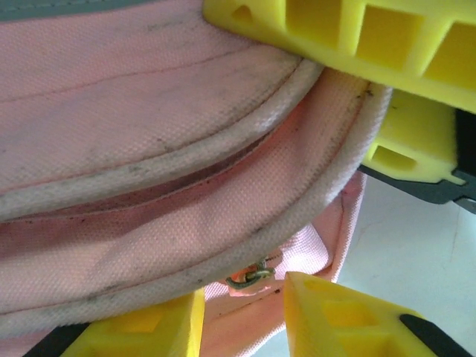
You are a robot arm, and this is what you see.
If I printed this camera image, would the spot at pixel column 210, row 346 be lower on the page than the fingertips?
yes
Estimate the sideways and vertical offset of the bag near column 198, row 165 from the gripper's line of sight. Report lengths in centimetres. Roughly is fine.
1 cm to the left; 5 cm up
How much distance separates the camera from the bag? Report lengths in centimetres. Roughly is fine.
6 cm
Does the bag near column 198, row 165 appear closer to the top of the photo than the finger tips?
yes
